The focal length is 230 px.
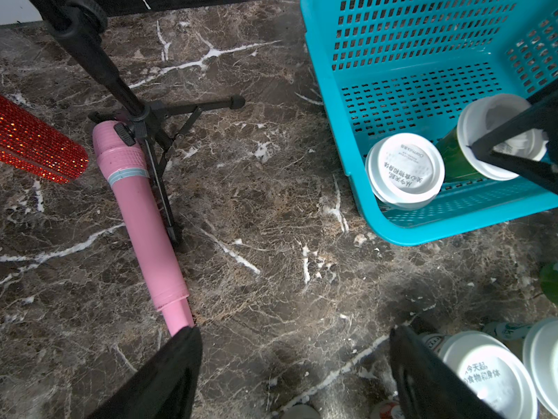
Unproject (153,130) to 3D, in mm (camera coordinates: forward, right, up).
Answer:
(241, -124, 74)

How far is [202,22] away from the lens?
1.163 ft

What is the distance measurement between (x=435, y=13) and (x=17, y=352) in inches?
22.78

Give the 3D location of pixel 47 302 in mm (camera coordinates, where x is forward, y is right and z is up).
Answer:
(266, -241, -91)

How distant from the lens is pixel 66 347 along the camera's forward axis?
0.839 ft

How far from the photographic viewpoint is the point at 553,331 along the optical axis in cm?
18.1

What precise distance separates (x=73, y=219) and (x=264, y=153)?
232 millimetres

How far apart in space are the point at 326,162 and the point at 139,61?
0.293 metres

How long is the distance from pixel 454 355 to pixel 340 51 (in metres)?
0.324

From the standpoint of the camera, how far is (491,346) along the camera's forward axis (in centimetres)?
17.6

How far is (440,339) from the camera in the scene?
0.708ft

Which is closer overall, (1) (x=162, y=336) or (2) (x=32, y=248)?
(1) (x=162, y=336)

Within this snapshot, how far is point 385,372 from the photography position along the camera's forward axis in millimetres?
243

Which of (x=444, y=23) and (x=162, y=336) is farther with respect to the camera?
(x=444, y=23)

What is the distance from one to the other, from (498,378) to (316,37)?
0.316 meters

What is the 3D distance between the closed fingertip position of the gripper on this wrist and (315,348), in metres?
0.181

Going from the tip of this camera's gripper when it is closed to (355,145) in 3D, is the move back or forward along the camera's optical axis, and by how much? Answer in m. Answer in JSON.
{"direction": "forward", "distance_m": 0.093}

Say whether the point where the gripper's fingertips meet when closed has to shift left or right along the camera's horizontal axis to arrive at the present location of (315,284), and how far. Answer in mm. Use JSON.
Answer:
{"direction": "right", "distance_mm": 35}

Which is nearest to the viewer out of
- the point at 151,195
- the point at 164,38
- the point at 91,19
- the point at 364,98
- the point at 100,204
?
the point at 91,19

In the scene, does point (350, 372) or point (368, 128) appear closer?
point (350, 372)

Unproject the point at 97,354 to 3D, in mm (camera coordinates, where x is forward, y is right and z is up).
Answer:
(254, -182, -137)

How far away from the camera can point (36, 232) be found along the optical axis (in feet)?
0.931

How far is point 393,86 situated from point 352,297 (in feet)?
0.913

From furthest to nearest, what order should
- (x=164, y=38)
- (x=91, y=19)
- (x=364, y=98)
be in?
(x=164, y=38)
(x=364, y=98)
(x=91, y=19)

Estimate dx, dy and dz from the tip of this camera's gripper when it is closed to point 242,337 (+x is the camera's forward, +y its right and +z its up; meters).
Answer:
(0.158, -0.044, -0.078)

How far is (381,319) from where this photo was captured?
0.255 meters

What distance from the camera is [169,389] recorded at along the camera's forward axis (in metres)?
0.077
